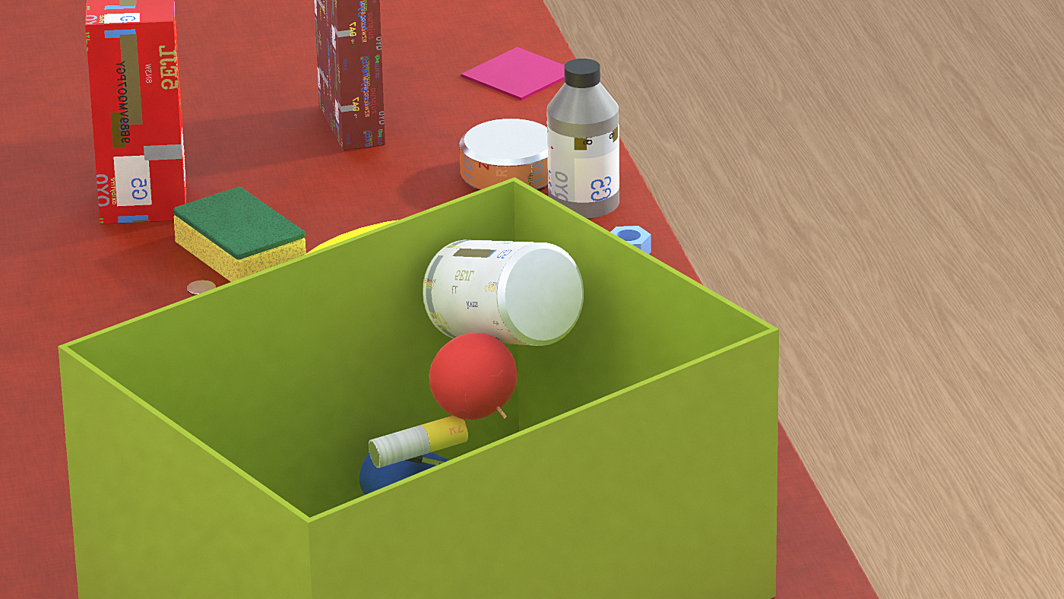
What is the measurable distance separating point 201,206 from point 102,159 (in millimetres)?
93

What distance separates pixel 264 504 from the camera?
9.077 feet

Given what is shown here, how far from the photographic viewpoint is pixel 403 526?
2783 mm

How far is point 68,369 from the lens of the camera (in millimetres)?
2935

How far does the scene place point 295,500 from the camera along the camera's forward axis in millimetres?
3127

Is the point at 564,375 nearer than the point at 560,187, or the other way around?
the point at 564,375

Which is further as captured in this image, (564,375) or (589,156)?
(589,156)

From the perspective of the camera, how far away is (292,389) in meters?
3.083

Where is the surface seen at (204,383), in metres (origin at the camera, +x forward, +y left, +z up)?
(3.027, 0.234, -0.060)

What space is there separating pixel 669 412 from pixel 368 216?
0.724 meters

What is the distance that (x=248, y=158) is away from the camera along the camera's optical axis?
3670 millimetres

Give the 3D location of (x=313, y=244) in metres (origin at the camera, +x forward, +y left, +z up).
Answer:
(3.529, 0.182, 0.046)

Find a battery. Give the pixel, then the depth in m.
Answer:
[417, 441], 3.039 m

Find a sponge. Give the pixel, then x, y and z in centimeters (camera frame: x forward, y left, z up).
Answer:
(237,233), at (347.8, 24.2, 5.4)

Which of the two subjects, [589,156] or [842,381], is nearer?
[589,156]

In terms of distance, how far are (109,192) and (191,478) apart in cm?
75.6

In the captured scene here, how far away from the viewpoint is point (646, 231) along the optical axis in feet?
11.492

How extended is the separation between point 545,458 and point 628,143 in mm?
2465

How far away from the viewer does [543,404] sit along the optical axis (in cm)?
320.7
